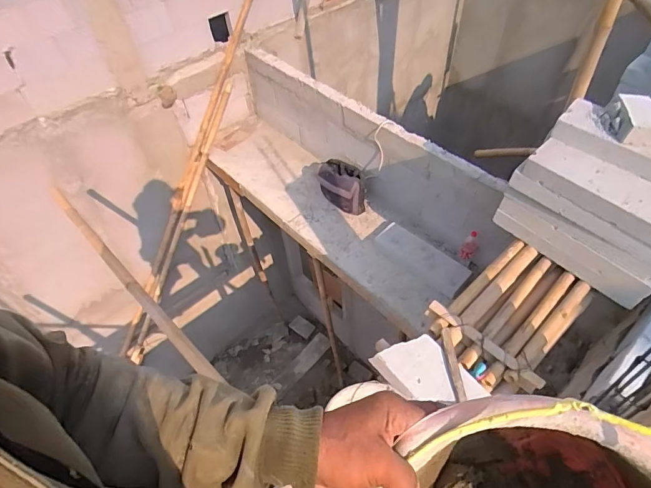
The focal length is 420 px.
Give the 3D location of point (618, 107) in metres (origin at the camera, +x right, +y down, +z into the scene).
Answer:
(1.060, -0.496, 1.476)

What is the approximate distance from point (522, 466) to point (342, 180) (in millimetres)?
2389

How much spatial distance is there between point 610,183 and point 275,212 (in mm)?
2054

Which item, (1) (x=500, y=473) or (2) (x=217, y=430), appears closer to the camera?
(2) (x=217, y=430)

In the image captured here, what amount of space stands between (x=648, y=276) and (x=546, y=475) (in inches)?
49.16

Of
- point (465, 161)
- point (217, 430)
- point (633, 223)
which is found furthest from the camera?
point (465, 161)

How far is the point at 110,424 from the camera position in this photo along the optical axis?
32.9 cm

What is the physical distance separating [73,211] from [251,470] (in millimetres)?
2180

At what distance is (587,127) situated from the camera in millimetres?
1480

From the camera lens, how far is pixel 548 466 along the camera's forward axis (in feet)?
1.560

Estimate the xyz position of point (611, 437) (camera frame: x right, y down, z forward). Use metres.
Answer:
(0.205, 0.138, 0.292)

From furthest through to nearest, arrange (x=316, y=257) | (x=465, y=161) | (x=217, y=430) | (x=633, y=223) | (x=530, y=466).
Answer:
(x=316, y=257) → (x=465, y=161) → (x=633, y=223) → (x=530, y=466) → (x=217, y=430)

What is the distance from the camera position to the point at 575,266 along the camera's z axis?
1589 millimetres

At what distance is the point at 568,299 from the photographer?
1.538 meters

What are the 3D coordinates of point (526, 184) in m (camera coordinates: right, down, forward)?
(0.758, -0.225, 1.549)

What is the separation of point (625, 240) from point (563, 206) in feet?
0.737

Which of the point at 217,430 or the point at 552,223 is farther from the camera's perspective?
the point at 552,223

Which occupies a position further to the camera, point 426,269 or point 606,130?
point 426,269

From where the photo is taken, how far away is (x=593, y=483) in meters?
0.449

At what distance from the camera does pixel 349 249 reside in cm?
271.9

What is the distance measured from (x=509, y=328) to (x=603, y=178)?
61.5cm

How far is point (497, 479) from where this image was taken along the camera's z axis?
18.90 inches

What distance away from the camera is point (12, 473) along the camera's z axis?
0.158 meters
